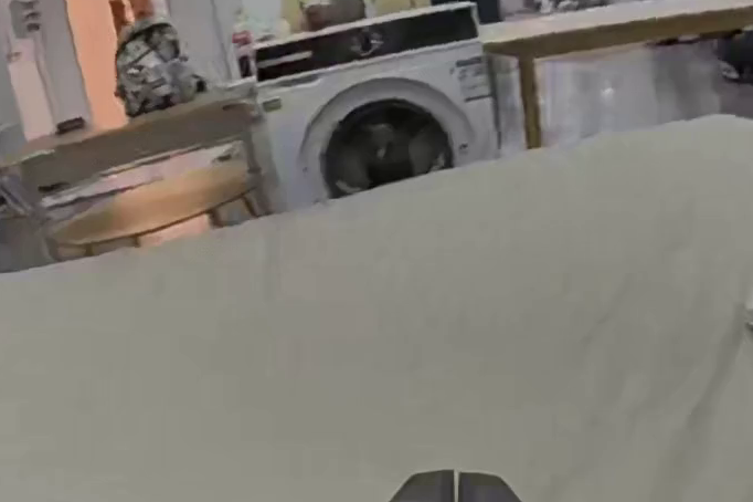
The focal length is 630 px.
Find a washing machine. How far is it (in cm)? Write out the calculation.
Pixel: (368, 105)
Endpoints: (266, 129), (489, 74)
Apparent span = sqrt((489 - 266)**2 + (129 - 74)**2) = 230 px
Physical span ~ 58.9 cm
Depth = focal length * physical span / apparent span = 630 * 58.9 / 230 = 161.3 cm
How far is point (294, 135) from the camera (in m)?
1.569
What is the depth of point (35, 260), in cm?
312.5
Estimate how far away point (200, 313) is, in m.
0.717
